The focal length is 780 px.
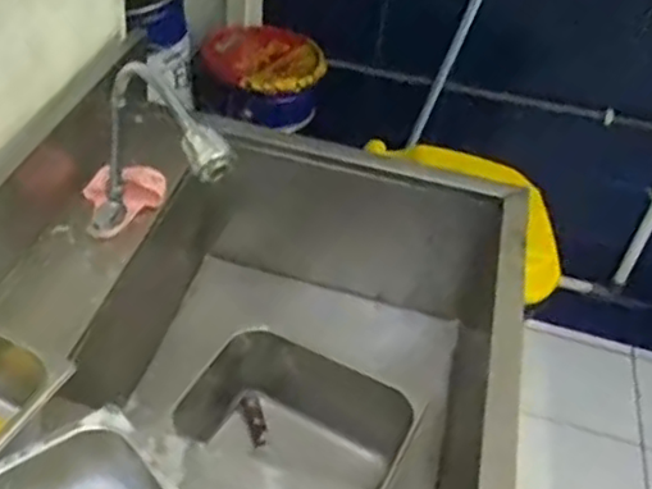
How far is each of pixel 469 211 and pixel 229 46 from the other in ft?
3.032

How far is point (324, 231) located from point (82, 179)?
47.8 cm

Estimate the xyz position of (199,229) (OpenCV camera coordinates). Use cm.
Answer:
(-24.1, -2.8, 147.7)

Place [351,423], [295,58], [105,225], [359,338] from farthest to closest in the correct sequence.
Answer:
1. [295,58]
2. [359,338]
3. [351,423]
4. [105,225]

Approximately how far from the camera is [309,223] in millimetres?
1476

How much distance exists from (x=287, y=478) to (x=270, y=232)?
0.697 m

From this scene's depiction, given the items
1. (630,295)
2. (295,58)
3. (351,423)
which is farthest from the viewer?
(630,295)

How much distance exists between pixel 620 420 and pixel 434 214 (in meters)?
0.985

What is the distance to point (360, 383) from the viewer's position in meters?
1.224

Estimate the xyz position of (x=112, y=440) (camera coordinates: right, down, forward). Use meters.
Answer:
(-0.209, 0.192, 0.759)

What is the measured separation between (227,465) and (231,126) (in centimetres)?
65.2

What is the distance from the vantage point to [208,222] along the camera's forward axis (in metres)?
1.472

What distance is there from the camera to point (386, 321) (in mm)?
1475

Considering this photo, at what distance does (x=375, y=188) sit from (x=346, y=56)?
96.9 cm

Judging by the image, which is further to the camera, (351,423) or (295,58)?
(295,58)

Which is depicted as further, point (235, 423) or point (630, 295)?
point (630, 295)

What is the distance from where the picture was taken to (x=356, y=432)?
4.130 ft

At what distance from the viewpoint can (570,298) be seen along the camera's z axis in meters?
2.474

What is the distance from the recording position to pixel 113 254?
1.105 metres

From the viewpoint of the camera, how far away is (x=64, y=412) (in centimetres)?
89.9

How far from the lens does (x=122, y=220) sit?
1.116 metres

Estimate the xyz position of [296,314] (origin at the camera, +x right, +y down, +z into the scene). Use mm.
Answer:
(-55, 129, 1460)

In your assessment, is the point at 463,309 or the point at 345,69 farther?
the point at 345,69
